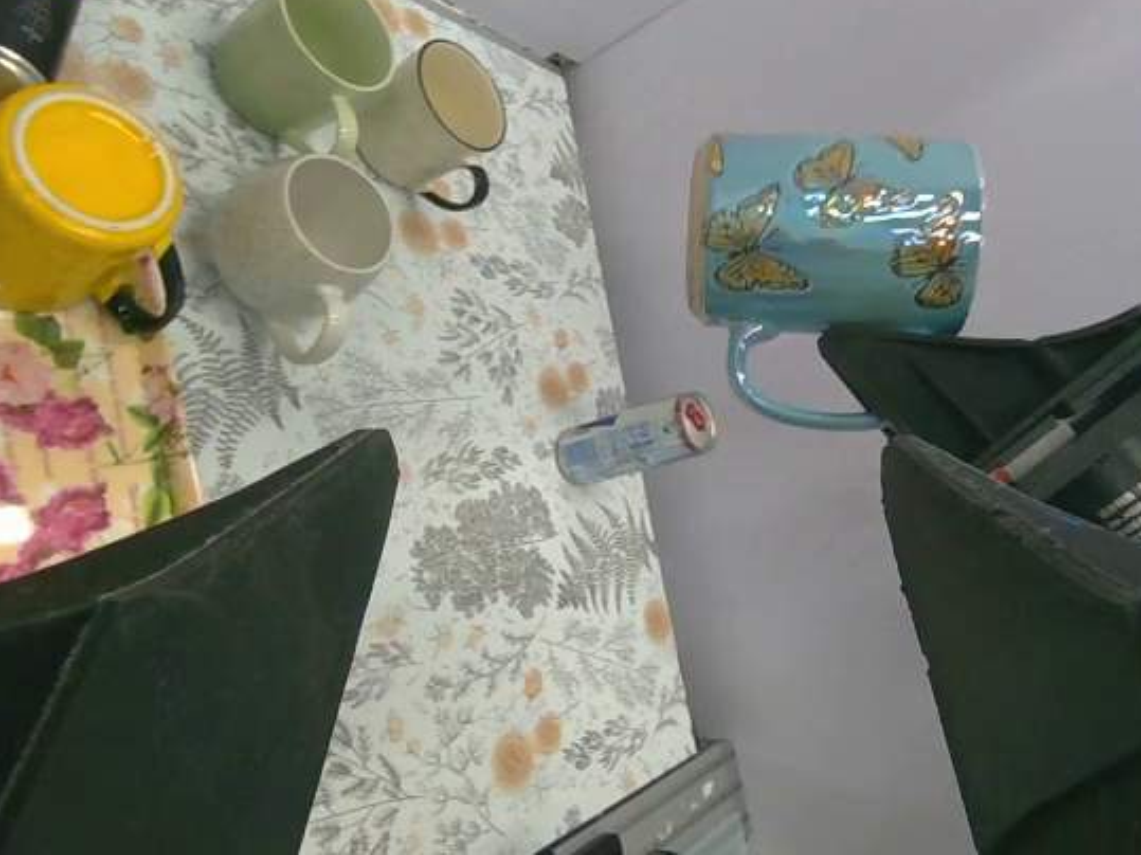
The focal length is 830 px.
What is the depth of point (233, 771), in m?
0.09
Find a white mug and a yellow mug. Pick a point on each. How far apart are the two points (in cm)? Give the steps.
White mug: at (432, 123), depth ≈ 59.4 cm
Yellow mug: at (83, 189), depth ≈ 37.1 cm
Difference in the image plane ≈ 13.7 cm
Depth difference = 59.4 - 37.1 = 22.3 cm
Total distance = √(difference in the image plane² + depth difference²) = √(13.7² + 22.3²) = 26.2 cm
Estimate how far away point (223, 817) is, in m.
0.09
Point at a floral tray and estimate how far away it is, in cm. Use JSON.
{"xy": [89, 464], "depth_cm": 41.7}
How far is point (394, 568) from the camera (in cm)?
55.5
